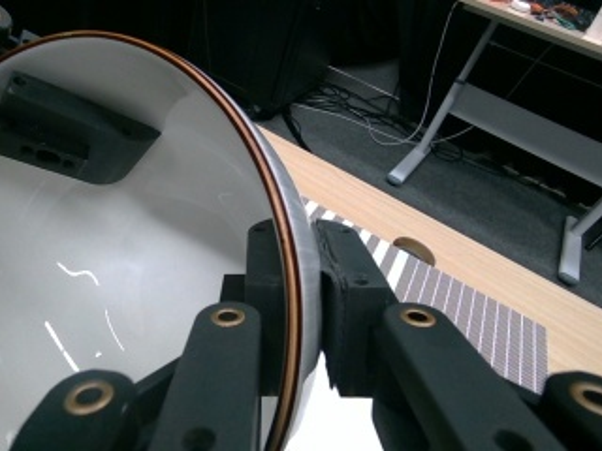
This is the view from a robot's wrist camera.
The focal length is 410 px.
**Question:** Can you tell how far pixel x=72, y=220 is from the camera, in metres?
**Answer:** roughly 0.12 m

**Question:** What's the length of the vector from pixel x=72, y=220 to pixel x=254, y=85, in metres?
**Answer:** roughly 1.74 m

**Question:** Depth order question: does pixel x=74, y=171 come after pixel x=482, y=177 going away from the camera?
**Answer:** nope

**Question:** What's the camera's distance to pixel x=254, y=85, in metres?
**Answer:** roughly 1.75 m

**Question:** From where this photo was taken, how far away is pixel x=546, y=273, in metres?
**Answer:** roughly 1.69 m

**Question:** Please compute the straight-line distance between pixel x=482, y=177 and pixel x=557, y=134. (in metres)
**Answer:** roughly 0.40 m

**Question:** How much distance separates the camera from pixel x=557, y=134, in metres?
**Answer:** roughly 1.80 m

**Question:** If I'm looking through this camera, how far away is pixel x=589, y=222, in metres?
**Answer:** roughly 1.86 m

